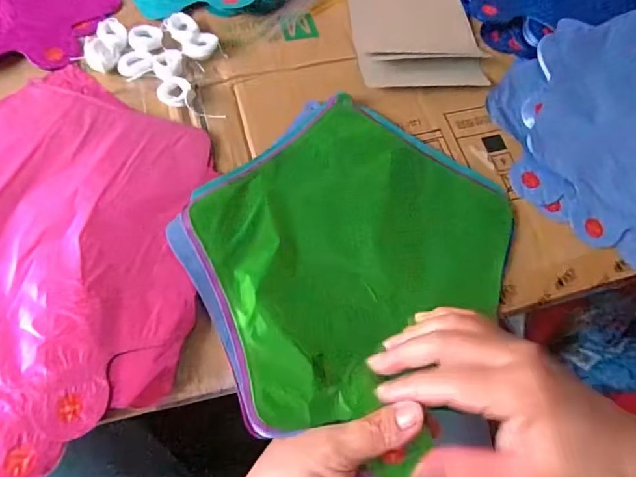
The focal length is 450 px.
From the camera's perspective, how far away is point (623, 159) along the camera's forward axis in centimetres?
40.0

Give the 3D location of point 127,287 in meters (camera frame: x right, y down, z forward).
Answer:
(-0.130, 0.033, 0.303)

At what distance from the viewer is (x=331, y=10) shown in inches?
16.49

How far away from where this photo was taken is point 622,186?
15.38 inches

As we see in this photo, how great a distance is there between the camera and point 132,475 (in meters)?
0.51

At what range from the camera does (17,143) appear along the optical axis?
32.7 cm

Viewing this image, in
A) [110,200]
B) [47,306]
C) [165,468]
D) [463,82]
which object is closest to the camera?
[47,306]

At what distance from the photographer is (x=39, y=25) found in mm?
372

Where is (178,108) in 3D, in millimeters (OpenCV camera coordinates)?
(-118, -110, 362)

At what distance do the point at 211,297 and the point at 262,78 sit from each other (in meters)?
0.20

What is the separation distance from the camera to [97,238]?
310mm

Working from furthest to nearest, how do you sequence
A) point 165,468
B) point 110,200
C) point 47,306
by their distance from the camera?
point 165,468, point 110,200, point 47,306

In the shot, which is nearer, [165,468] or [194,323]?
[194,323]

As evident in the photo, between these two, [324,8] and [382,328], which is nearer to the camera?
[382,328]

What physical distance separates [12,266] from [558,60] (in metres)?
0.48

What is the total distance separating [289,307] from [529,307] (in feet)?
0.58

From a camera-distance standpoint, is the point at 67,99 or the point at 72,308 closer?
the point at 72,308

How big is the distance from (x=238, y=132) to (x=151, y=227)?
0.350 feet

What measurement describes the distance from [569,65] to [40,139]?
466 mm

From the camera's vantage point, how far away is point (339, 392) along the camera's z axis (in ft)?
0.97

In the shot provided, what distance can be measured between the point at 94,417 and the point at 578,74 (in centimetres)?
47.6

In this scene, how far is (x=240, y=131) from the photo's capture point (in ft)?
1.19

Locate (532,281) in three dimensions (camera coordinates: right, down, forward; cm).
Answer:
(16.0, 3.0, 35.6)
